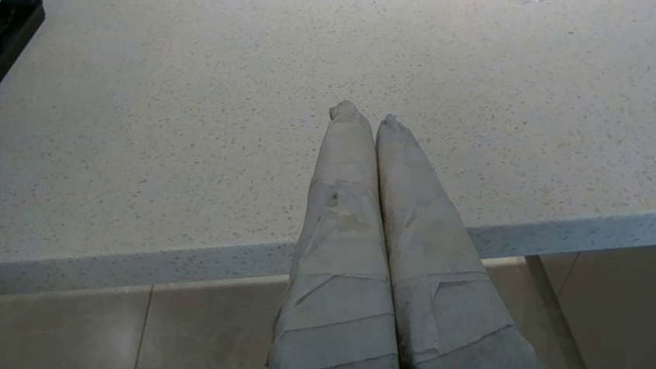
Prompt: Quick one: depth of the surface at (x=132, y=349)?
Response: approximately 126.4 cm

Prompt: Quick one: depth of the surface at (x=202, y=357)?
Response: approximately 125.6 cm

Prompt: Quick one: depth of the surface at (x=120, y=7)?
Response: approximately 55.6 cm

Prompt: Quick one: depth of the surface at (x=128, y=150)?
Response: approximately 39.0 cm

Prompt: Quick one: depth of the surface at (x=511, y=46)?
Response: approximately 46.4 cm

Prompt: Quick one: depth of the surface at (x=69, y=306)?
Response: approximately 133.6 cm

Prompt: Along the viewing direction, how far away is the surface at (x=479, y=10)?
Response: approximately 51.2 cm

Prompt: From the surface at (x=132, y=349), how far is the surface at (x=479, y=10)?
Response: approximately 115.9 cm

